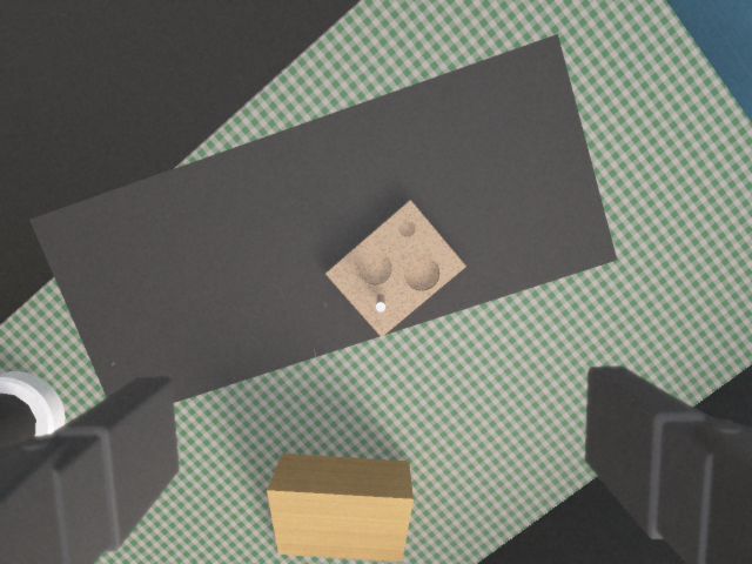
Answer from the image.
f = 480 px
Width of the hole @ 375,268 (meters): 0.031
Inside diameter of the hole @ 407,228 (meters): 0.015
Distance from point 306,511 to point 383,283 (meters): 0.223
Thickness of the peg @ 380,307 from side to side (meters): 0.008
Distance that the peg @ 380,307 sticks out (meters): 0.042
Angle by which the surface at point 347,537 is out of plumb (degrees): 60
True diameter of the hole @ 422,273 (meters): 0.033
